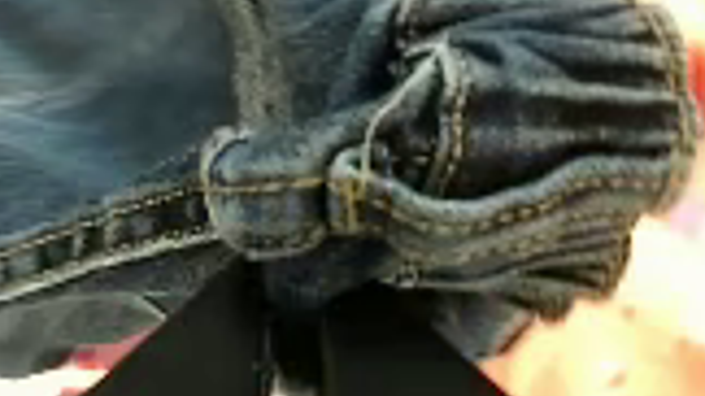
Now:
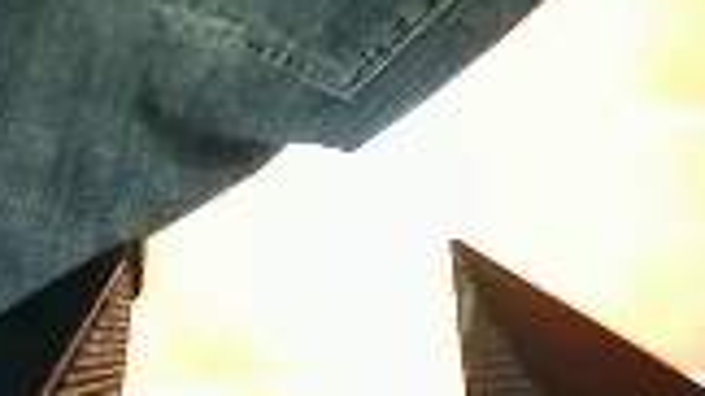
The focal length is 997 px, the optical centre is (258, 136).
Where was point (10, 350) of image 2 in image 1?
on the gripper
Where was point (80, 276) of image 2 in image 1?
on the gripper
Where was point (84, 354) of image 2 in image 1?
on the gripper
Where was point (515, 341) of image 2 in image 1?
on the gripper
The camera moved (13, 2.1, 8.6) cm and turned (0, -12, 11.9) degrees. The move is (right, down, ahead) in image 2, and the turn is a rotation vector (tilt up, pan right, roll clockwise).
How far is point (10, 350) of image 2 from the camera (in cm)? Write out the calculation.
In image 1: it moves with the camera, so can't triangulate
Estimated depth ≈ 12.0 cm
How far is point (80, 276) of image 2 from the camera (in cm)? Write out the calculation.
In image 1: it moves with the camera, so can't triangulate
Estimated depth ≈ 14.5 cm
